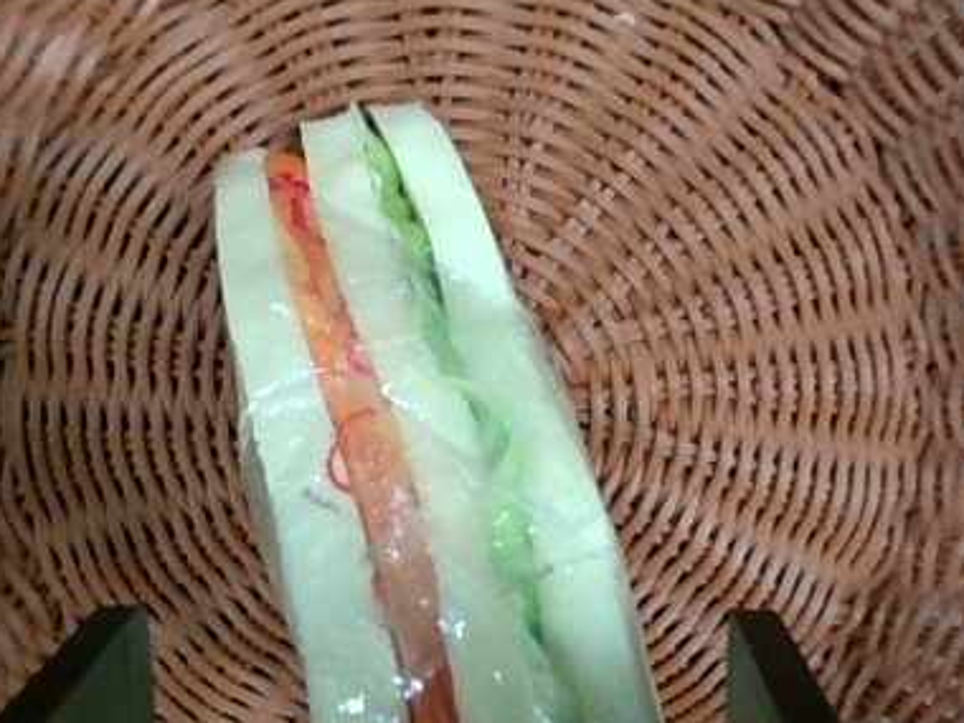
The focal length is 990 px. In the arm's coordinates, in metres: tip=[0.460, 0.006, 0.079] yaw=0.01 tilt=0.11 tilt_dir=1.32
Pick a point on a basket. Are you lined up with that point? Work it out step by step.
Basket: pixel (894, 199)
Going straight down, the gripper lands at: (446, 627)
Offset right in the image: about 0.101 m
Offset up in the image: about 0.073 m
Image right, in the arm's axes = (cos(yaw), sin(yaw)) = (cos(0.01), sin(0.01)) = (1.000, 0.010)
Image up, in the arm's axes = (-sin(yaw), cos(yaw)) = (-0.010, 1.000)
Move = offset right * image right + offset up * image up = 0.101 * (1.000, 0.010) + 0.073 * (-0.010, 1.000) = (0.100, 0.074) m
New position = tip + move = (0.460, 0.006) + (0.100, 0.074) = (0.560, 0.080) m
Distance to move = sqrt(0.100^2 + 0.074^2) = 0.124 m
Lined up (within 0.02 m)? 0.124 >= 0.02, so no
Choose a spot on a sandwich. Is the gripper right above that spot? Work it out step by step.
Sandwich: pixel (440, 556)
Going straight down, the gripper lands at: (446, 627)
Offset right in the image: about 0.000 m
Offset up in the image: about 0.018 m
Image right, in the arm's axes = (cos(yaw), sin(yaw)) = (cos(0.01), sin(0.01)) = (1.000, 0.010)
Image up, in the arm's axes = (-sin(yaw), cos(yaw)) = (-0.010, 1.000)
Move = offset right * image right + offset up * image up = 0.000 * (1.000, 0.010) + 0.018 * (-0.010, 1.000) = (0.000, 0.018) m
New position = tip + move = (0.460, 0.006) + (0.000, 0.018) = (0.460, 0.024) m
Distance to move = sqrt(0.000^2 + 0.018^2) = 0.018 m
Lined up (within 0.02 m)? 0.018 < 0.02, so yes
